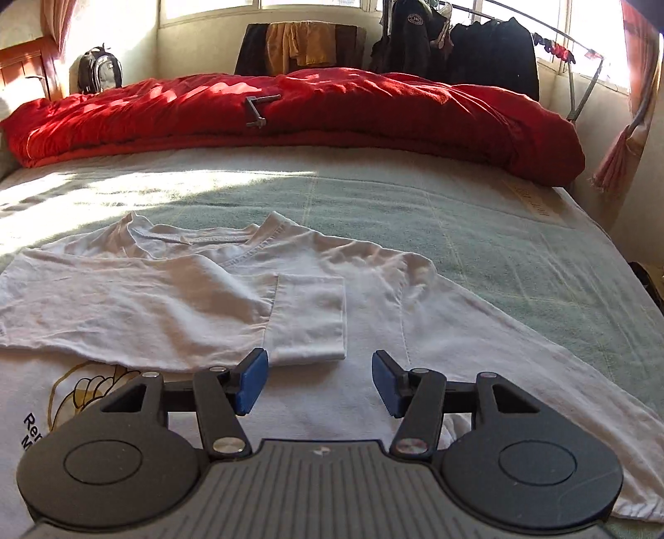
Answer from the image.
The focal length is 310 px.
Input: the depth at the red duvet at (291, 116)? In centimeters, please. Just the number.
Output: 53.9
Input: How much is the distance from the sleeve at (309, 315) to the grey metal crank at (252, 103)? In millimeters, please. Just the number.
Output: 553
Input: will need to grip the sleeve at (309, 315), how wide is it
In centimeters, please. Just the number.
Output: 5.3
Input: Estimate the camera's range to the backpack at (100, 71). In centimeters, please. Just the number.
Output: 103.2
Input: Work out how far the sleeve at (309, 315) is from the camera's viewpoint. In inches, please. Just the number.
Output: 8.5
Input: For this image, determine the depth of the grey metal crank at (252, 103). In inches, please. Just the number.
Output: 22.2
